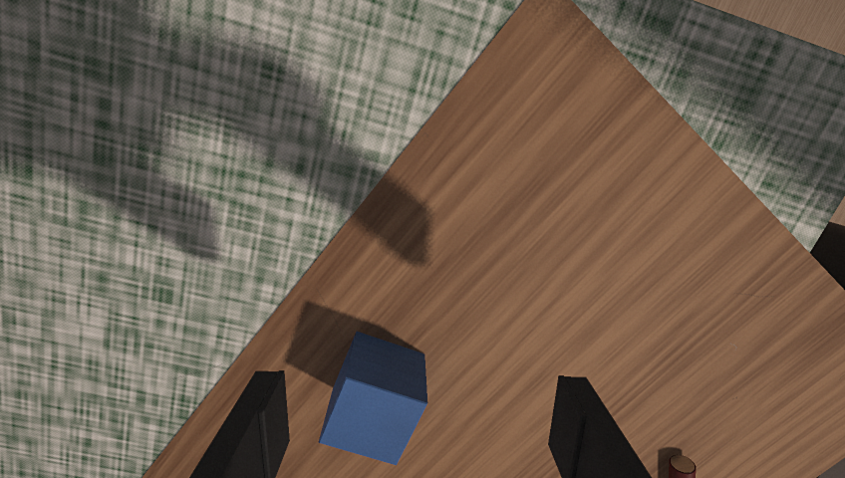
am i left of the block
1) No
2) Yes
1)
Is the spot at pixel (506, 23) at a distance of less than 7 centimetres from the tips of the gripper fingers?
1) Yes
2) No
2)
Advance the TCP 4 centimetres along its approach direction: would it remain short of the block?
1) No
2) Yes
1)
10 centimetres forward along the gripper axis — would that still leave it short of the spot at pixel (54, 329)?
1) Yes
2) No
2)
The spot at pixel (54, 329): left or right of the hand?
1) right
2) left
2)
